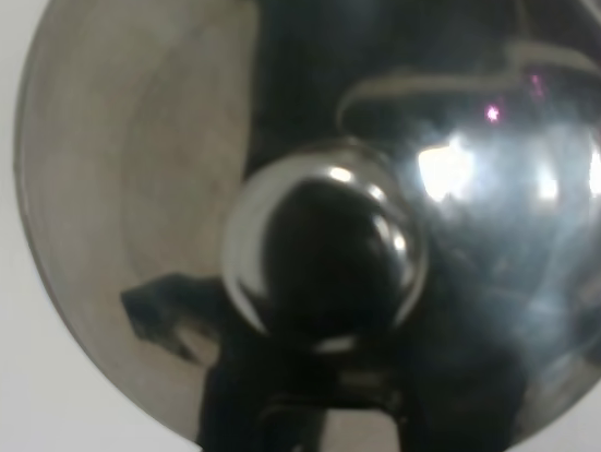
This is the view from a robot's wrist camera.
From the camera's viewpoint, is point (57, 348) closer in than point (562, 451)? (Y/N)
N
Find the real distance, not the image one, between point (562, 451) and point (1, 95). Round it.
approx. 30 centimeters
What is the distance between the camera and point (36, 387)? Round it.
approx. 36 centimeters
